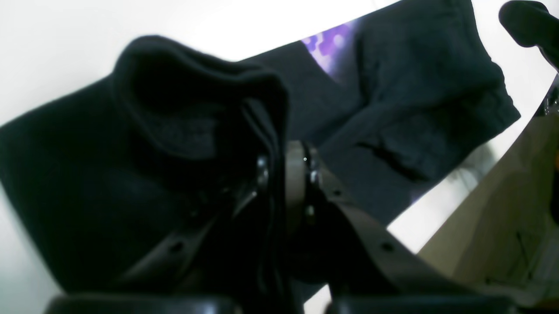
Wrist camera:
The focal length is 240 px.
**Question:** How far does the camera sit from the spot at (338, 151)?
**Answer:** 20.9 centimetres

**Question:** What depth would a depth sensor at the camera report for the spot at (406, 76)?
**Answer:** 24.2 centimetres

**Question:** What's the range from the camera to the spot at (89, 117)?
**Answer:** 15.0 centimetres

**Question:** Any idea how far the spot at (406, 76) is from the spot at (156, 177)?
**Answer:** 24.6 centimetres

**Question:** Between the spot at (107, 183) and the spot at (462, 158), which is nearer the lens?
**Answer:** the spot at (107, 183)

